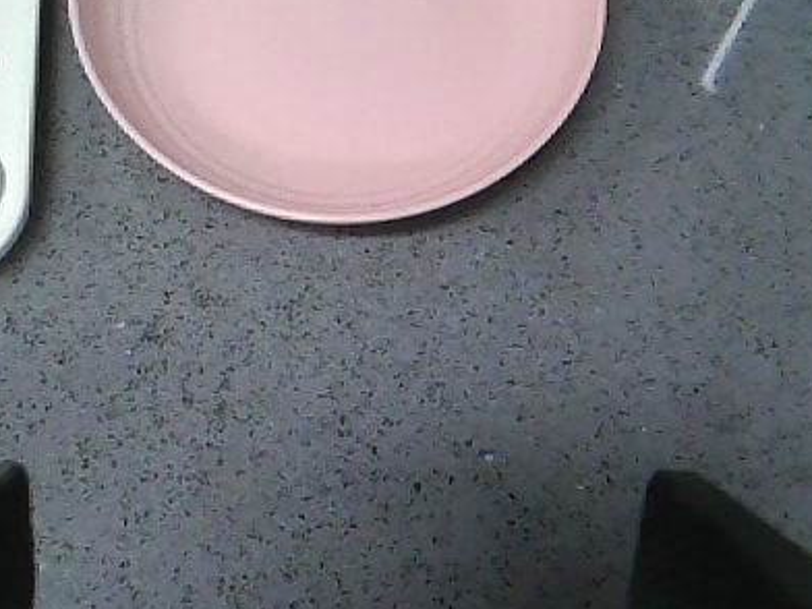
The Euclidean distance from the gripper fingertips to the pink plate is 31 centimeters.
